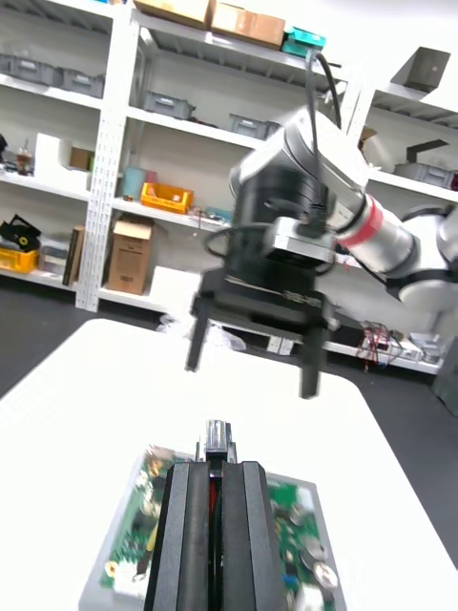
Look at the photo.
The board at pixel (296, 535) is at a depth of 33.6 cm.
In the comparison between point (82, 150) and point (161, 386), the closer to the camera is point (161, 386).
The distance from the board at pixel (296, 535) to point (329, 506) is 25.1 cm.
Between point (156, 577) and point (361, 270), the object deeper in the scene is point (361, 270).
Measured from the camera, the closer of point (104, 246) and point (329, 506) is point (329, 506).
The distance between the lens and point (404, 558) is 49.6 cm.
Measured point to point, point (156, 577) and point (404, 558) are 57.0 cm apart.
